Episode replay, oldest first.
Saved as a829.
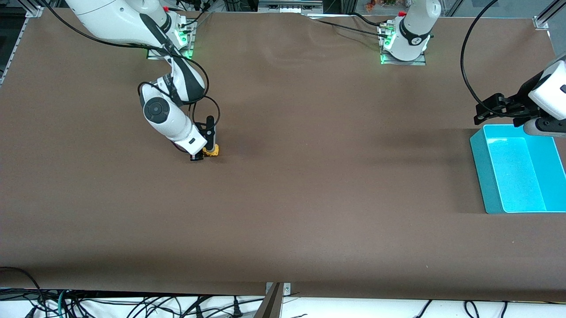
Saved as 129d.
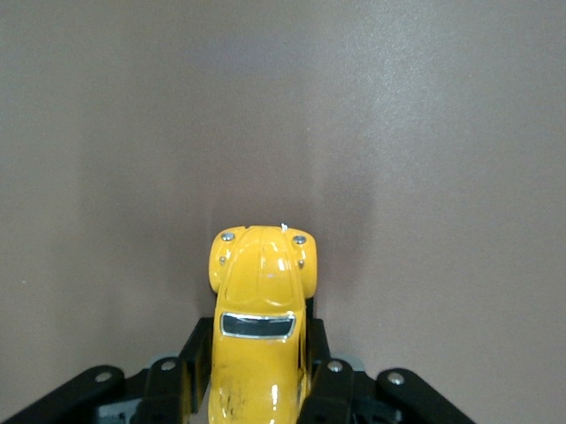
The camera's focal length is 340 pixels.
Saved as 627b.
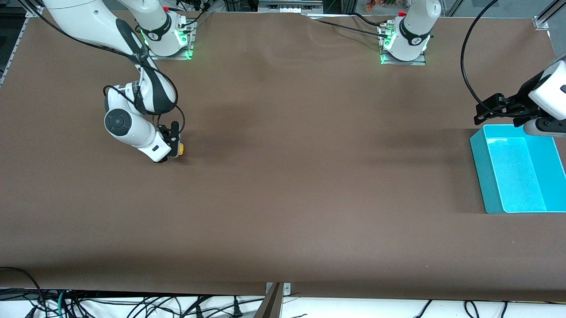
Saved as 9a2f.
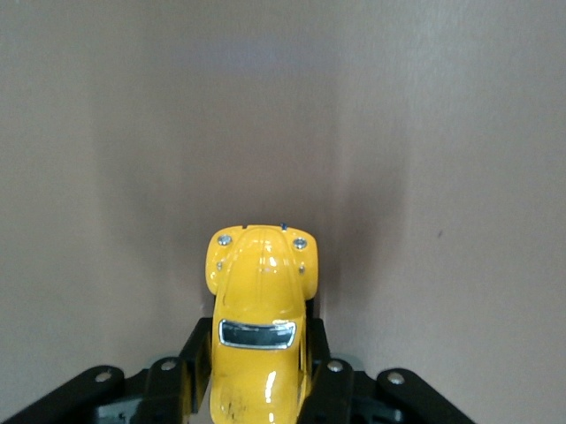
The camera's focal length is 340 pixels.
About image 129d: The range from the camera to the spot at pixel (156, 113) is 15.6 cm.
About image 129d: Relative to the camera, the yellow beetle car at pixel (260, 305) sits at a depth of 13.1 cm.
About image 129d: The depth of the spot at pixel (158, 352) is 16.2 cm.
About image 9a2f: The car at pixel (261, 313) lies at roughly 12.7 cm from the camera.
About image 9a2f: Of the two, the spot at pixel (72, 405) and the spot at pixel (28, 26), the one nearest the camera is the spot at pixel (72, 405).
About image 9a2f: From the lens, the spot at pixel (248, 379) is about 12.4 cm away.
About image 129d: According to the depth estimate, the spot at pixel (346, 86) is 15.4 cm from the camera.
